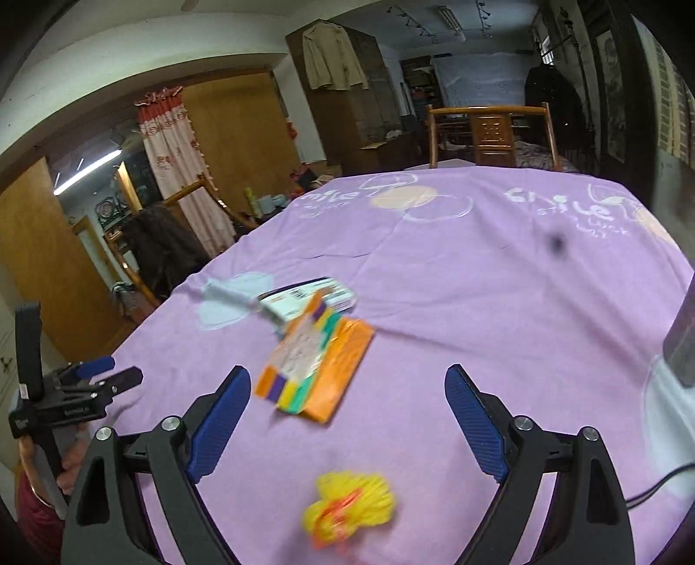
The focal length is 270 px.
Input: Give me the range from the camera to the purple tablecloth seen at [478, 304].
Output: Approx. 24.6 centimetres
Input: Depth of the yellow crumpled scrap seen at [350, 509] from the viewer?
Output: Approx. 11.0 centimetres
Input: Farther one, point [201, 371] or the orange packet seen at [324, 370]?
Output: Point [201, 371]
